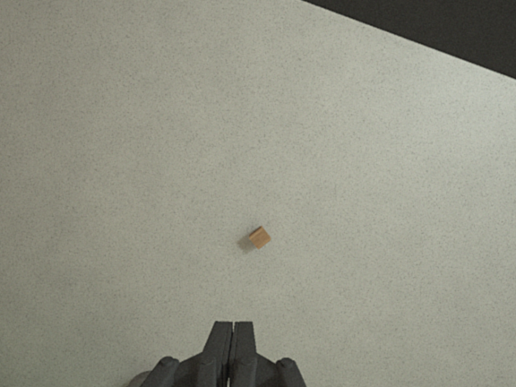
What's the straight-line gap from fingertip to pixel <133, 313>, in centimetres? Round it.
36 cm

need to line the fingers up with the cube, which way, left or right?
Right

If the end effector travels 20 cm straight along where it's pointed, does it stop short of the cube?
Yes

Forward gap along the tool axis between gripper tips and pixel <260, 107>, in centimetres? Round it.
29 cm

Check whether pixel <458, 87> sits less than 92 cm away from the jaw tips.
Yes

